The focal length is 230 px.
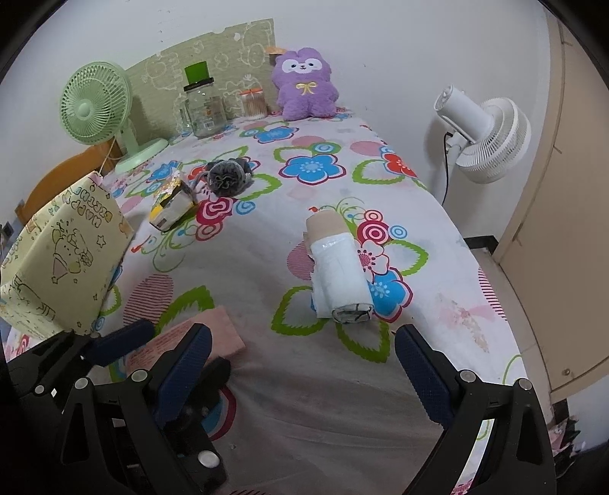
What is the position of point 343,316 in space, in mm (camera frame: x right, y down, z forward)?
(25, 34, 138)

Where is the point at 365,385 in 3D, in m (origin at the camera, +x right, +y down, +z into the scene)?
(0.034, 0.068, 0.112)

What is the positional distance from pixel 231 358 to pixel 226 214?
15.3 cm

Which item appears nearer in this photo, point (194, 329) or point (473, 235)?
point (194, 329)

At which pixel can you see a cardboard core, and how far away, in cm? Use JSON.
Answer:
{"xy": [327, 224], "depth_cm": 17.7}

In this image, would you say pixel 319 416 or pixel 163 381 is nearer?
pixel 163 381

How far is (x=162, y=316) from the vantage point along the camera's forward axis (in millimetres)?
154

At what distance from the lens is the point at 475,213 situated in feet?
2.884

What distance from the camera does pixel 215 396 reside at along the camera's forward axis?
0.100m

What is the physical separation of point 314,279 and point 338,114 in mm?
463

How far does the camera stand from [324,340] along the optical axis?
13.3cm

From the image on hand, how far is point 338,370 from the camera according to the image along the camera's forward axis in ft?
0.395

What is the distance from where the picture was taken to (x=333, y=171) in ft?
0.864

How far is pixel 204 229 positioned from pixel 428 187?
82.4cm

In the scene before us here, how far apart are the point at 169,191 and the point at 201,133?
0.313 m

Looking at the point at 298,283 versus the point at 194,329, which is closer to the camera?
the point at 194,329

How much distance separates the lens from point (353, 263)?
148 mm

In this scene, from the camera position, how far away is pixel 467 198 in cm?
81.2
